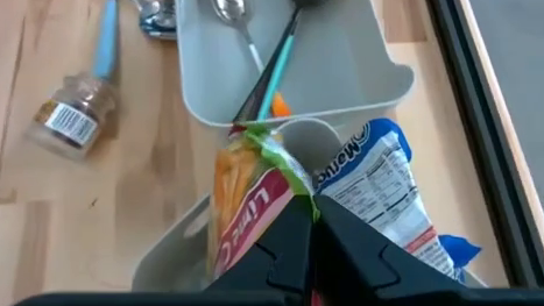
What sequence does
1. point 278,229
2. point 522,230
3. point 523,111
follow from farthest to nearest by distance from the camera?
point 523,111
point 522,230
point 278,229

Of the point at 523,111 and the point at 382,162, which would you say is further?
the point at 523,111

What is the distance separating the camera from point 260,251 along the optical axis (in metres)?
0.072

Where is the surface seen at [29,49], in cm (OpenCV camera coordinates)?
(-20.4, -8.8, 32.3)

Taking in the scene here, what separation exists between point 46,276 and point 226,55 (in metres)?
0.209

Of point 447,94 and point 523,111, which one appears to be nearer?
point 447,94

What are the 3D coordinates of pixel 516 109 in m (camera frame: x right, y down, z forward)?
(0.819, -0.144, 1.236)

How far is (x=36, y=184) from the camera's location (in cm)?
28.2

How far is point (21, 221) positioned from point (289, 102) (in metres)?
0.213

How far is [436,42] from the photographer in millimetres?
329

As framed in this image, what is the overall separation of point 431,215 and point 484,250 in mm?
42

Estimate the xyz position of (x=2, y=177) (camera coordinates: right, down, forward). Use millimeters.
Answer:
(-198, 18, 283)

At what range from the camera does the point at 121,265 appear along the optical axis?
262 millimetres

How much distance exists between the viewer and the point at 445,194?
280mm

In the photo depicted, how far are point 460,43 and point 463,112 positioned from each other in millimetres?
63

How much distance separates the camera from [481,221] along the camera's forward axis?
27.2 centimetres

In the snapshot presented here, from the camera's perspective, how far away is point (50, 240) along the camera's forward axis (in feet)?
0.877

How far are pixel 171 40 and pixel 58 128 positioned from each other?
120 mm

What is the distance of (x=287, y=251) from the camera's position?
7.1 centimetres

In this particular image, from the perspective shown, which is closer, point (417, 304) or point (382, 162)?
point (417, 304)

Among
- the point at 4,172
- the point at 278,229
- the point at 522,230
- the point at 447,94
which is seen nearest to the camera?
the point at 278,229

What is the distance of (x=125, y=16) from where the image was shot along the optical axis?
0.335 meters

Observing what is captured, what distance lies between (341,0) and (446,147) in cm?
14.8
